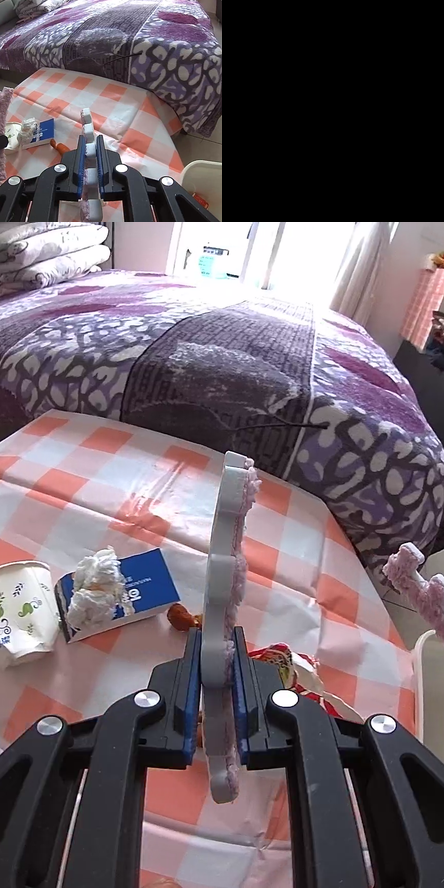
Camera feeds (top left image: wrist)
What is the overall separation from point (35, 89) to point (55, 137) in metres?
0.223

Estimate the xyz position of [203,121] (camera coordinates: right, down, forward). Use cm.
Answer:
(27.3, 3.4, 37.2)

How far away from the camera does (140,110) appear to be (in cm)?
35.3

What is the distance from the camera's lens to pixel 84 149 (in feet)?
0.342

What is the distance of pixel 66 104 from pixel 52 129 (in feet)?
0.291

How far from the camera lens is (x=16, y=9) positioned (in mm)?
1233

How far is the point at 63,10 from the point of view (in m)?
1.087

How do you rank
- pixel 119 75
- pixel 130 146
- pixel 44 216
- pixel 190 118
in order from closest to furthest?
pixel 44 216
pixel 130 146
pixel 190 118
pixel 119 75

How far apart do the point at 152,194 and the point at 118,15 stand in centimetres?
67.6

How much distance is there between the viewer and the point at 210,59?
1.007 ft

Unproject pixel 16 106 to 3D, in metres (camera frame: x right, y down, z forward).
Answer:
(-0.308, -0.011, 0.413)

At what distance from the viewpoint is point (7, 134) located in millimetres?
308

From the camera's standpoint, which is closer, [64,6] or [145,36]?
[145,36]

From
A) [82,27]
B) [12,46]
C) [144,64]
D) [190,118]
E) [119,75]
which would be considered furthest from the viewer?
[12,46]

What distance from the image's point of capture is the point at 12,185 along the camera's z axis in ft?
0.185

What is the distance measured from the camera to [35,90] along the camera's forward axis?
0.450 metres

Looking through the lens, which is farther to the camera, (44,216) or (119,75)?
(119,75)

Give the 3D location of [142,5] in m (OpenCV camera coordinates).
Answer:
(0.201, -0.583, 0.667)

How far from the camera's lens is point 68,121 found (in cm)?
34.2

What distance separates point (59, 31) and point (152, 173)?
25.76 inches

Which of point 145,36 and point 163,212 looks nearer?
point 163,212

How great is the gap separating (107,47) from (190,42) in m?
0.253

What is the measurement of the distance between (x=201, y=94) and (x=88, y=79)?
332mm
